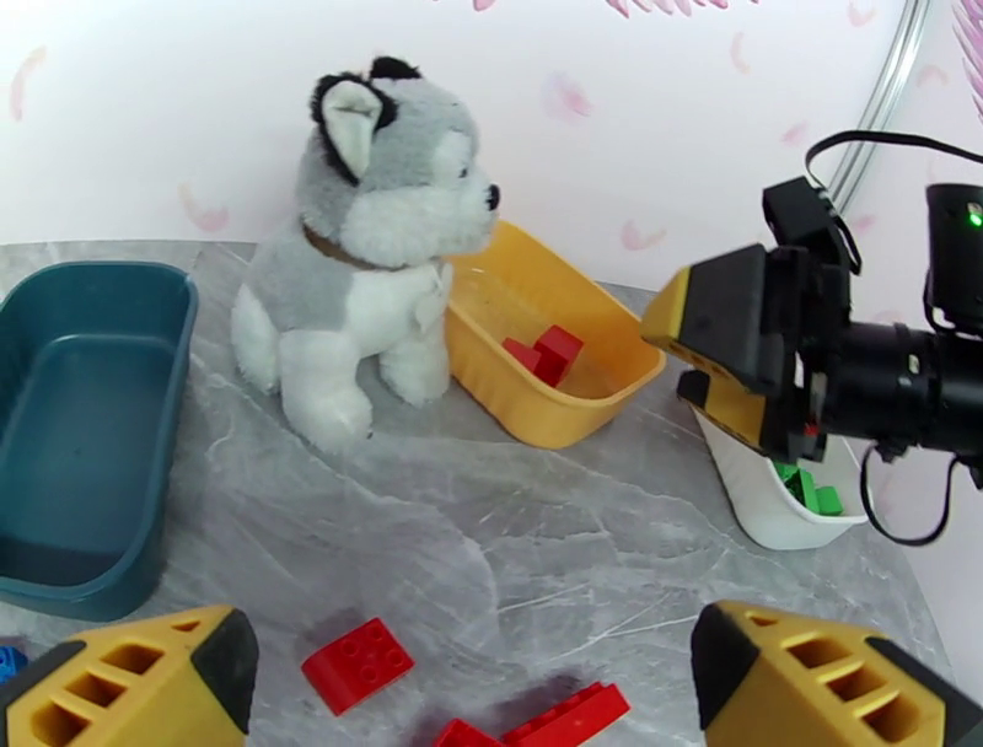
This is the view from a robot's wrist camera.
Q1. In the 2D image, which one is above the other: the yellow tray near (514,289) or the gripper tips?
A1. the yellow tray near (514,289)

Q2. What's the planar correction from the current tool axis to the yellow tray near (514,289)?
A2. 3.7 centimeters to the right, 6.7 centimeters down

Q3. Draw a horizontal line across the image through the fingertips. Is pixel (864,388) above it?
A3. yes

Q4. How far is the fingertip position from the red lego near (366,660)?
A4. approximately 16.2 centimeters

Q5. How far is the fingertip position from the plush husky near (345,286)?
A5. approximately 22.5 centimeters

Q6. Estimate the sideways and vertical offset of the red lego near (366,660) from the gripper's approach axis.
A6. 5.5 centimeters to the left, 13.3 centimeters down

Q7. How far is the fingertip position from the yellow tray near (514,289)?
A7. approximately 44.9 centimeters

